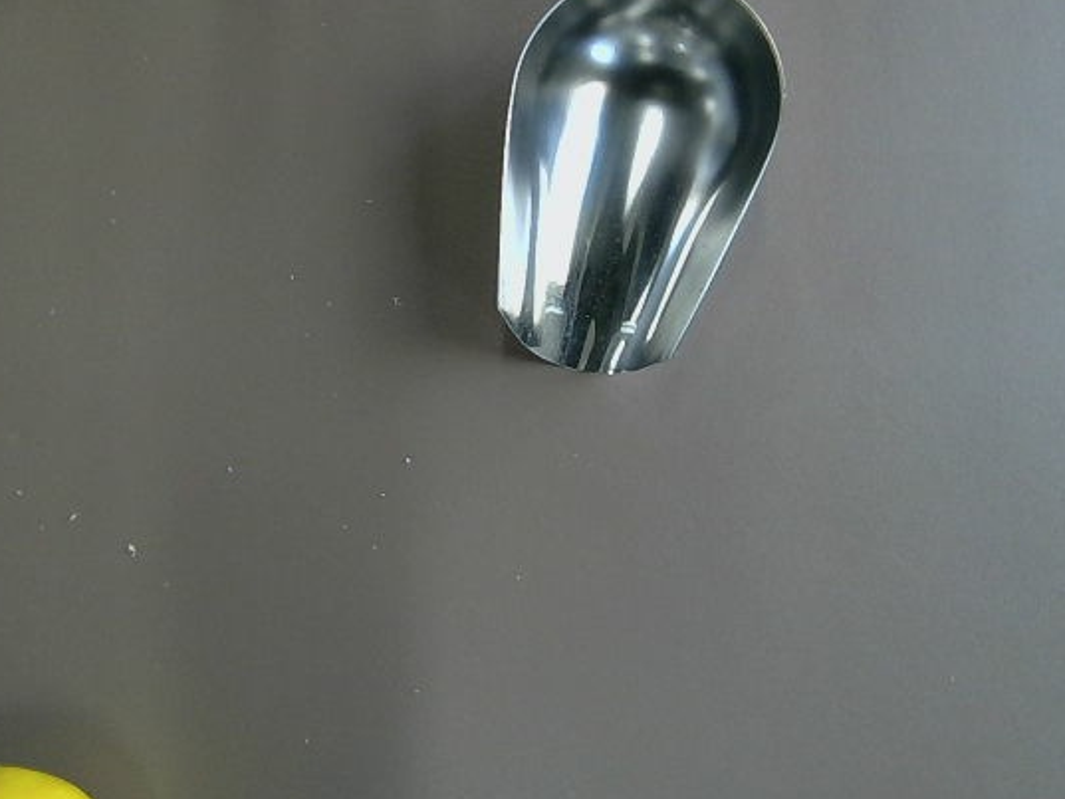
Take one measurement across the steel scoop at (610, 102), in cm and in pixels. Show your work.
True size ≈ 9.3 cm
Edges: (515, 87), (773, 130)
Size in the image = √((773 − 515)² + (130 − 87)²) = 262 px
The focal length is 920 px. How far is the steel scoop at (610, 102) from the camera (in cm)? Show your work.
Depth = focal length × true size / size in the image = 920 × 9.3 / 262 = 32.7 cm
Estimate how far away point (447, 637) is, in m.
0.35
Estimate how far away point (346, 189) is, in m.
0.37
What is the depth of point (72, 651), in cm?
35.3
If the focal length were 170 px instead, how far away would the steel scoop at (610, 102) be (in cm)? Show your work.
Depth = focal length × true size / size in the image = 170 × 9.3 / 262 = 6.0 cm
